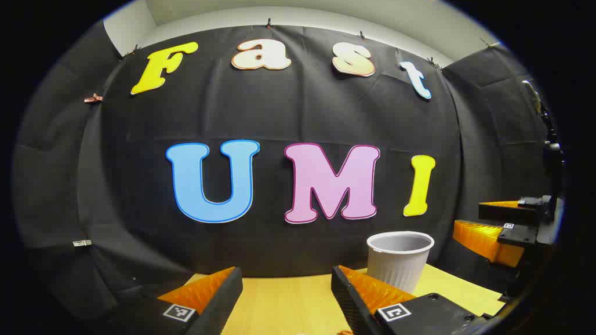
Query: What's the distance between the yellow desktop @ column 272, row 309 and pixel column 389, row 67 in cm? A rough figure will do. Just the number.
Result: 116
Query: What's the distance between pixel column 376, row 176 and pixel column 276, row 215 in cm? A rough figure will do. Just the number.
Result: 39
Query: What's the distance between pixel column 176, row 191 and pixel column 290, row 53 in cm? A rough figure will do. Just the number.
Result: 69
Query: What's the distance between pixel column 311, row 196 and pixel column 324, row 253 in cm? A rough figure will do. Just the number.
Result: 25
